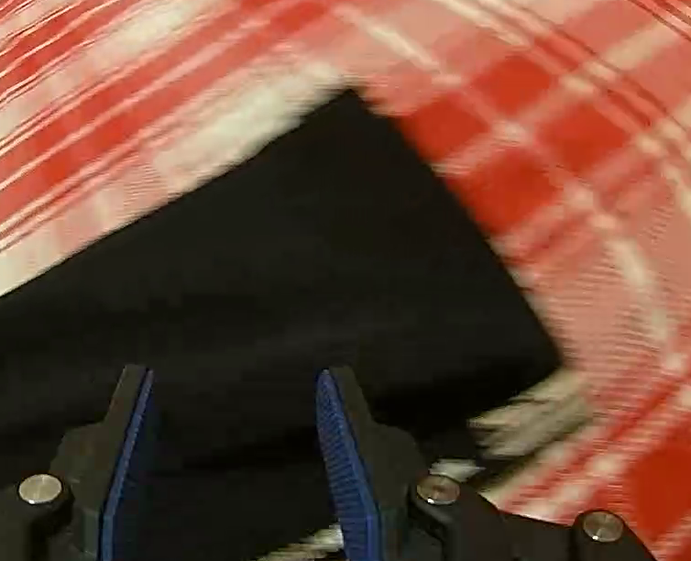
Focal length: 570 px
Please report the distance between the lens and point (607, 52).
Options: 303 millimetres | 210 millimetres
210 millimetres
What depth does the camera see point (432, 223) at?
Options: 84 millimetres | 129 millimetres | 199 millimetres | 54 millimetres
199 millimetres
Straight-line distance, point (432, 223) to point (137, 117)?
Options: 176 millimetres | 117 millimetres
176 millimetres
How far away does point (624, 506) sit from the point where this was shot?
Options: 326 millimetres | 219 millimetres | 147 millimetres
147 millimetres
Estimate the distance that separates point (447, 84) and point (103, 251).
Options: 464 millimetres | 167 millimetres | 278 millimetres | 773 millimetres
167 millimetres
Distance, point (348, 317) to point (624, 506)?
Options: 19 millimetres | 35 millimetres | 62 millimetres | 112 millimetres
112 millimetres
